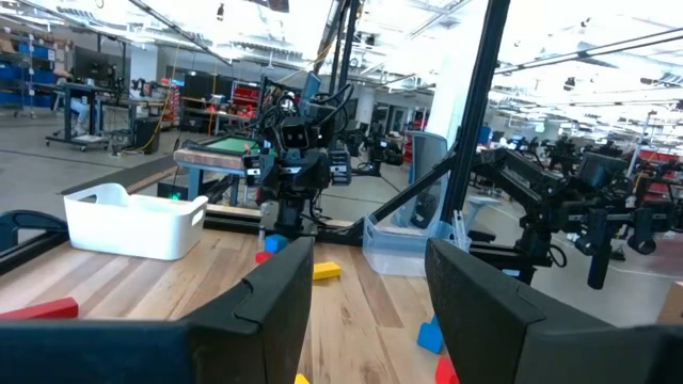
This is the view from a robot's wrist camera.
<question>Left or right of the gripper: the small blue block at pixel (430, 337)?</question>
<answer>Hmm, right.</answer>
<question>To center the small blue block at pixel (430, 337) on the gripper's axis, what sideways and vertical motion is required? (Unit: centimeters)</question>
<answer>It's 9.9 centimeters right and 26.3 centimeters down in the gripper's frame.</answer>
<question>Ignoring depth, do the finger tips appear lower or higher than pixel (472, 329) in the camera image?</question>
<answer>The finger tips are higher in the camera image.</answer>
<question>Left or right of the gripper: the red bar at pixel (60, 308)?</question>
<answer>Hmm, left.</answer>
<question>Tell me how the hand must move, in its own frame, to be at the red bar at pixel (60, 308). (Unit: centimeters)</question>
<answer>Using the gripper's own axes, the move from the fingertips to the red bar at pixel (60, 308) is 32.4 centimeters left, 19.1 centimeters down and 21.5 centimeters forward.</answer>
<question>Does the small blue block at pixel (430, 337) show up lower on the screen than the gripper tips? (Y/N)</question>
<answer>Y.</answer>
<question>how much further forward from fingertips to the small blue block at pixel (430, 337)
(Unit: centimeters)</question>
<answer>Around 25.3 centimeters forward.</answer>
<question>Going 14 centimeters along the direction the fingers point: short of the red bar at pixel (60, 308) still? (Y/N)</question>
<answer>Y</answer>
